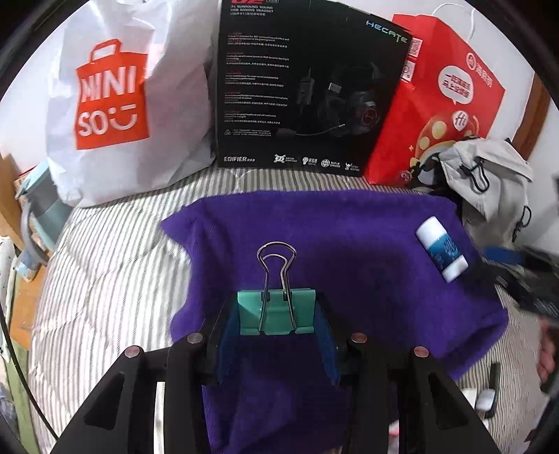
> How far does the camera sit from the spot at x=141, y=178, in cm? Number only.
19.6
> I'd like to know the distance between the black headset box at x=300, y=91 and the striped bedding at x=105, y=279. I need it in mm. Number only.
287
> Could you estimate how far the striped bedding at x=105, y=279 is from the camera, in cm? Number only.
16.3
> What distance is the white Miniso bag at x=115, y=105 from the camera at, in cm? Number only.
11.3
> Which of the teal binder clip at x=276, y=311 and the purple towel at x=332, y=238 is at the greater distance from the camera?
purple towel
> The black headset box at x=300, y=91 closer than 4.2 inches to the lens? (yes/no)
no
